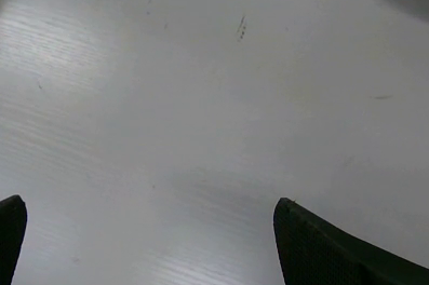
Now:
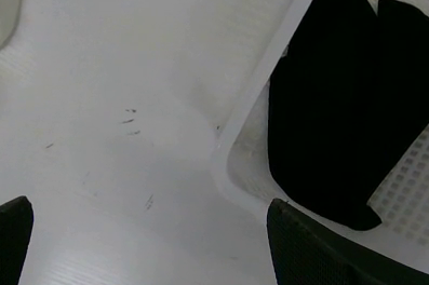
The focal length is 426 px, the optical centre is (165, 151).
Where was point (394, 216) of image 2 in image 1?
out of view
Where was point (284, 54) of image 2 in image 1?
out of view
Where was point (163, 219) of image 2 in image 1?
[266, 51]
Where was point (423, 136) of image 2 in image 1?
out of view
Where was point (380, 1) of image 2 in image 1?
out of view
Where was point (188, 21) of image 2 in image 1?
out of view
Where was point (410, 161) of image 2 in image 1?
out of view
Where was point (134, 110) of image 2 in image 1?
out of view
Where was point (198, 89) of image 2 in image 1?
out of view
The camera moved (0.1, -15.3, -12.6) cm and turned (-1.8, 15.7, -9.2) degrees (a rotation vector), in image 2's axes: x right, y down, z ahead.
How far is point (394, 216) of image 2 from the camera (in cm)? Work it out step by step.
In image 1: out of view, so can't triangulate
Depth by eye ≈ 45.7 cm
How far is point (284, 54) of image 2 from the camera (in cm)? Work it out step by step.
In image 1: out of view, so can't triangulate
Depth by eye ≈ 43.2 cm
